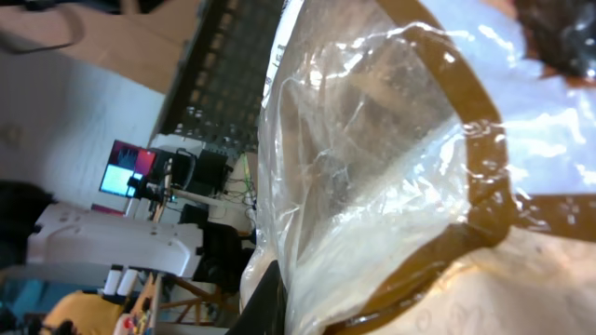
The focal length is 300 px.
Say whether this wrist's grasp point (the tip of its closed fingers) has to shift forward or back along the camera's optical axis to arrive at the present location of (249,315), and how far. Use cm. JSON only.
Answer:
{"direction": "back", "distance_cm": 3.4}

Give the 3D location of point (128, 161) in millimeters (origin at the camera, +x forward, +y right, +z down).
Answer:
(3137, -1747, -49)

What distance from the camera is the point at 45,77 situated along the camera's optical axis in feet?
10.992

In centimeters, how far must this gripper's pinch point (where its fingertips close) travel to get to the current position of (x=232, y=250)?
38.1

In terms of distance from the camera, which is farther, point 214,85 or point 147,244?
point 214,85

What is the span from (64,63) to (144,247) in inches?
159.84

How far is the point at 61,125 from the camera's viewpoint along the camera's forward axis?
350.7 centimetres

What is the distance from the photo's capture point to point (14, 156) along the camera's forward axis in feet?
11.176

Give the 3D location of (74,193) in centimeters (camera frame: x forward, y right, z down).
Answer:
(367.3, -270.6, 33.1)

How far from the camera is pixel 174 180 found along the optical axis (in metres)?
3.767

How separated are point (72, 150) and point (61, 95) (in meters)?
0.643

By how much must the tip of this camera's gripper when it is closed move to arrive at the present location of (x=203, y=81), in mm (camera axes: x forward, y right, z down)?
(470, -172, -194)

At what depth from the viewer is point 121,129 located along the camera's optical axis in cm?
377.6

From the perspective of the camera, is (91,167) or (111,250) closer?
(111,250)

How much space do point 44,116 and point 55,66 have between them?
1.926 ft

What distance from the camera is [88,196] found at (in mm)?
3704

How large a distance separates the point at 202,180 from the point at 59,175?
1.659 metres

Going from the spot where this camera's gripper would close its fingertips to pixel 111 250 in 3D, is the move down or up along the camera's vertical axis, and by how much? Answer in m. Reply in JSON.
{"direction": "down", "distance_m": 0.073}

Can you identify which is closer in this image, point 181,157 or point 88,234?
point 88,234

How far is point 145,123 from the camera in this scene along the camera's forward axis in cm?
390.7

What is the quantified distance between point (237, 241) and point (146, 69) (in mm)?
637

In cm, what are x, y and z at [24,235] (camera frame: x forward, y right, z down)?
(34.7, -31.4, 8.1)

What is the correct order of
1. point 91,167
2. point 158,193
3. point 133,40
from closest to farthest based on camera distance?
point 133,40, point 158,193, point 91,167

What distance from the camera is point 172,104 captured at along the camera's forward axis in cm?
56.8

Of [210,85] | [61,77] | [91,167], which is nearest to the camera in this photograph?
[210,85]

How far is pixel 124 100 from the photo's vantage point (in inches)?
150.56

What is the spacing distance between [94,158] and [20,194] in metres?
3.938
